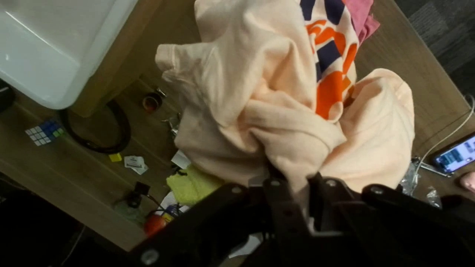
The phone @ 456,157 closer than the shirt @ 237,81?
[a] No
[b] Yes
[a] No
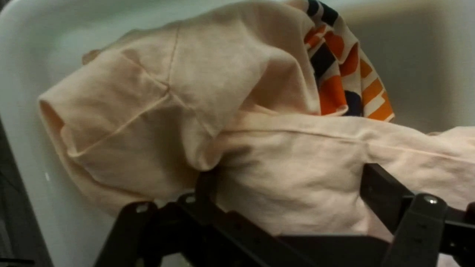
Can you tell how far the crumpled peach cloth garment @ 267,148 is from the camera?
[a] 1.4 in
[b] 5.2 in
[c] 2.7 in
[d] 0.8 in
[b] 5.2 in
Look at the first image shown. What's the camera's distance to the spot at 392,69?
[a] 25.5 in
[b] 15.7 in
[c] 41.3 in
[a] 25.5 in
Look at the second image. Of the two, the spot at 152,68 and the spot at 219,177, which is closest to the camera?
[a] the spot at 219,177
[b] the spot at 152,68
[b] the spot at 152,68
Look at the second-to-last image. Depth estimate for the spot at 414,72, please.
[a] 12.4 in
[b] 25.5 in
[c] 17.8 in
[b] 25.5 in
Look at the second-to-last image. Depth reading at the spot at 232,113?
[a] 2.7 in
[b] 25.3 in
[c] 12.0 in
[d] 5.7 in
[d] 5.7 in
